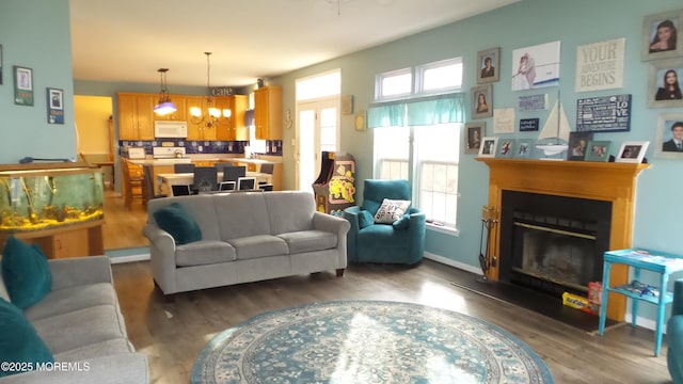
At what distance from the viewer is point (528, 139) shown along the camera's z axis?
4648 mm

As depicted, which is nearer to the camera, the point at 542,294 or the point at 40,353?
the point at 40,353

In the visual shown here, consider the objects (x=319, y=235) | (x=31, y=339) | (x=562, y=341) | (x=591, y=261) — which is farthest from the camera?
(x=319, y=235)

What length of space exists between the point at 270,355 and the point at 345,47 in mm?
5043

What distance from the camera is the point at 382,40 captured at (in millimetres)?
6445

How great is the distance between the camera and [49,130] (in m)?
4.62

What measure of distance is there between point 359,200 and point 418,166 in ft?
4.49

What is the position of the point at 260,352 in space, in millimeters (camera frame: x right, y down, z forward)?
(-570, 1137, 3250)

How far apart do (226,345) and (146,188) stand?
21.9ft

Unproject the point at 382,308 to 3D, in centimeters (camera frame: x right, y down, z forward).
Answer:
(37, 105, 412)

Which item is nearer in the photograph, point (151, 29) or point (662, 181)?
point (662, 181)

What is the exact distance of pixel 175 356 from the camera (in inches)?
127

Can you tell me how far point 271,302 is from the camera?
432cm

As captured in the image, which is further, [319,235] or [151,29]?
[151,29]

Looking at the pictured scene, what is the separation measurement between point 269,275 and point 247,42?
3668mm

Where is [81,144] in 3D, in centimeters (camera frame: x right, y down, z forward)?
(-742, -136, 1311)

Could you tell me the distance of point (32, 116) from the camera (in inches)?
177

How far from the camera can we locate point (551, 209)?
4.45 m

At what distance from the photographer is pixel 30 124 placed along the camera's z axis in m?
4.50

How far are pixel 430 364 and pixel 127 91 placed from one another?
34.9 ft

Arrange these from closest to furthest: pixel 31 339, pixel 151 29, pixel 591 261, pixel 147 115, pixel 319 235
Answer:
1. pixel 31 339
2. pixel 591 261
3. pixel 319 235
4. pixel 151 29
5. pixel 147 115

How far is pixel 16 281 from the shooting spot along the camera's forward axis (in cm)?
274

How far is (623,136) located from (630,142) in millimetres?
138
